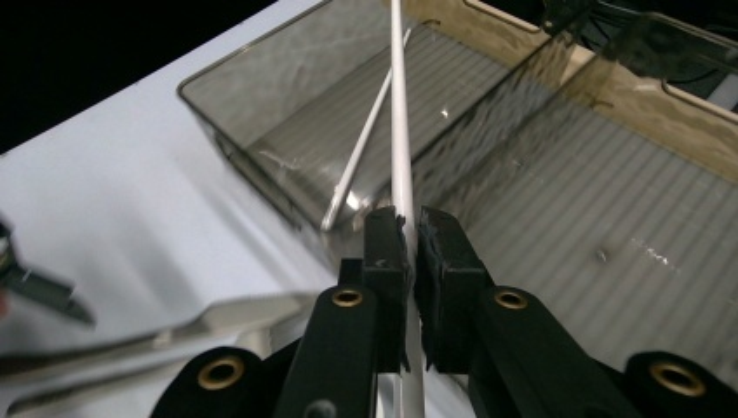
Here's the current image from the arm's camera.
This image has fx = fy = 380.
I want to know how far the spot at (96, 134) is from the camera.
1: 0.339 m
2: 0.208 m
1
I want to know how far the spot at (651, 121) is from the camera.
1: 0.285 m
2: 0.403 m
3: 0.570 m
1
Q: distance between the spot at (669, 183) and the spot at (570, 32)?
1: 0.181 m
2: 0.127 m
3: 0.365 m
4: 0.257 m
2
